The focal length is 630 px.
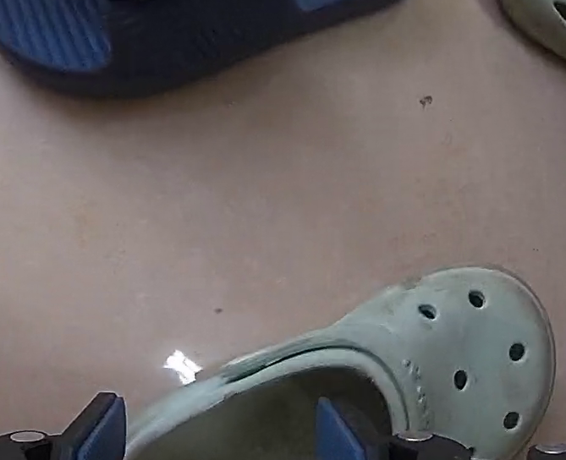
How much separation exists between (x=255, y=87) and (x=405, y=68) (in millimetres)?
67

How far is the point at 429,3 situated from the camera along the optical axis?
0.276 m

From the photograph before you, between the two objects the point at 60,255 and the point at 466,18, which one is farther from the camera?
the point at 466,18

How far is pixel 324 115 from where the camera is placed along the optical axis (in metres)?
0.249

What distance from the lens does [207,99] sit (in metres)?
0.241

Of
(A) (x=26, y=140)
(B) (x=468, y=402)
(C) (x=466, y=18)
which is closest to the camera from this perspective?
(B) (x=468, y=402)

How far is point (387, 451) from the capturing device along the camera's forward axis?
101mm

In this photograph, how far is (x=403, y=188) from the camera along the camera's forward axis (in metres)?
0.249

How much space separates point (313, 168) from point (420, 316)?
0.258 ft

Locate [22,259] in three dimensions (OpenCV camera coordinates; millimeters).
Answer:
(-90, 10, 209)

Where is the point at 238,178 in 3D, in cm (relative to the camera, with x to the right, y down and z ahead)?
(-1.6, -1.9, 23.6)

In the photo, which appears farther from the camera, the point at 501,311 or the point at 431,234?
the point at 431,234

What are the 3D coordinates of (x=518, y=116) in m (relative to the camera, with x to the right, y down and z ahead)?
(0.107, -0.052, 0.272)

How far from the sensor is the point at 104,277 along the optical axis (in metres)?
0.215

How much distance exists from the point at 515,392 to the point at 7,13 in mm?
220

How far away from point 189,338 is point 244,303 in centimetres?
2.3

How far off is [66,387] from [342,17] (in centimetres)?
17.5

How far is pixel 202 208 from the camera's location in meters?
0.230

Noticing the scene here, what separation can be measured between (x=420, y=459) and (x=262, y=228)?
148mm

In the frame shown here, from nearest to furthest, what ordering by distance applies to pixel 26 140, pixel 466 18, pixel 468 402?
pixel 468 402
pixel 26 140
pixel 466 18

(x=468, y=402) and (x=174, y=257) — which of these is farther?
(x=174, y=257)

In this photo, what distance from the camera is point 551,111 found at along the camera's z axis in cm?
27.9

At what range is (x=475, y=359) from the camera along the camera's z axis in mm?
192
